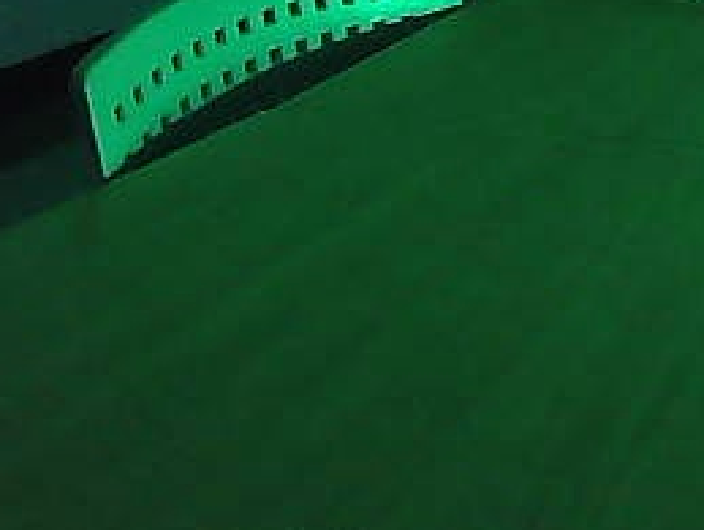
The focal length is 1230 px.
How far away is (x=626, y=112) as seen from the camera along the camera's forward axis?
1013 millimetres

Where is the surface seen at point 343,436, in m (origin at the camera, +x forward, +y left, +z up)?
(0.628, 0.003, -0.084)

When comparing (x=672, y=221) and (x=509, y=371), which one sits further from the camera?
(x=672, y=221)

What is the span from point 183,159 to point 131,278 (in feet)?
0.549

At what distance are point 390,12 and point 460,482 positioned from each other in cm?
69.3

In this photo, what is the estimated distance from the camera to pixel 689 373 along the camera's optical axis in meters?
0.682

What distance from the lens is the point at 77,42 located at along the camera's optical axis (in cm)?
299.2

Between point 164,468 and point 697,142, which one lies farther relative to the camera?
point 697,142

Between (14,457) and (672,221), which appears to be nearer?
(14,457)

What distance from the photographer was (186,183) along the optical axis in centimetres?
86.4

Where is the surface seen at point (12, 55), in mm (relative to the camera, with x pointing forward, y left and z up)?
(2861, 752, 471)

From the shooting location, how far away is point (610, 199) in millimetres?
868

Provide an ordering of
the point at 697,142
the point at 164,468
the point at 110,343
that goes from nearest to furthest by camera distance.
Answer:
the point at 164,468 → the point at 110,343 → the point at 697,142

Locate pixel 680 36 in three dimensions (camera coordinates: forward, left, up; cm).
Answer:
(119.2, -32.6, 22.7)

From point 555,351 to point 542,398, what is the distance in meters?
0.044

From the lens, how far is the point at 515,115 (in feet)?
3.267

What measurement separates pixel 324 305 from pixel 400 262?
0.232 feet

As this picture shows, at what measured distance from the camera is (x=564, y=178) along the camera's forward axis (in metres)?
0.896

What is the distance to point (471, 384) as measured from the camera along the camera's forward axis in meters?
0.667

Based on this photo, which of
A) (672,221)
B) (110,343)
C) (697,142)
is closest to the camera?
(110,343)

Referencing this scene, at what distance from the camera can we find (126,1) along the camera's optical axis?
3.081 m

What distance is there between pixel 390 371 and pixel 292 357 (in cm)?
5.4

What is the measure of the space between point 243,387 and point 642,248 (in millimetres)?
294
